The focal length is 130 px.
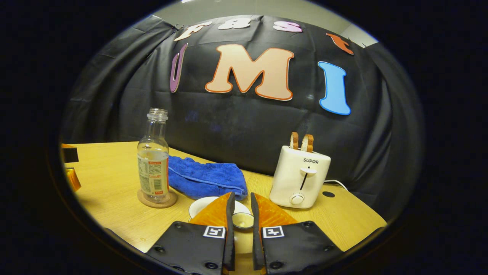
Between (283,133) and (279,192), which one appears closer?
(279,192)

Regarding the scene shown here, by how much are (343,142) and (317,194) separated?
1.080ft

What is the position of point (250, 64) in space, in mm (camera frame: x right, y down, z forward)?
(32, -396, 452)

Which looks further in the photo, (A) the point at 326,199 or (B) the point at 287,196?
(A) the point at 326,199

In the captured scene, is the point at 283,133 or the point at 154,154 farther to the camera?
the point at 283,133

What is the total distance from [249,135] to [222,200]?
1.353ft

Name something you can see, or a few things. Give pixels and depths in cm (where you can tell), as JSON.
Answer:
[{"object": "water bottle", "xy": [153, 168]}, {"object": "blue towel", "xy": [205, 177], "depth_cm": 30.7}, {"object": "toaster", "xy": [300, 175], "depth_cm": 24.9}, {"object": "teacup lid", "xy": [242, 220]}]

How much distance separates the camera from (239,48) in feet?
1.467

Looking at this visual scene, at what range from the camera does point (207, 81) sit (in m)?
0.501

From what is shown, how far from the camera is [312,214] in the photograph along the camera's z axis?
0.225 m

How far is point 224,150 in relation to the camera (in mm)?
556

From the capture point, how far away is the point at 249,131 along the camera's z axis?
1.669ft

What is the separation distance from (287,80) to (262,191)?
0.509 metres

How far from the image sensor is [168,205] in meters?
0.185

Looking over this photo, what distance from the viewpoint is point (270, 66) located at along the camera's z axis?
17.37 inches

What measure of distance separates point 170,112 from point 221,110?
32.3 cm

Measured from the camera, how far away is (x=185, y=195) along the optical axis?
0.250 metres

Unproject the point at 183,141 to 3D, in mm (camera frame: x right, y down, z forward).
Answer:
(-327, 7, 594)
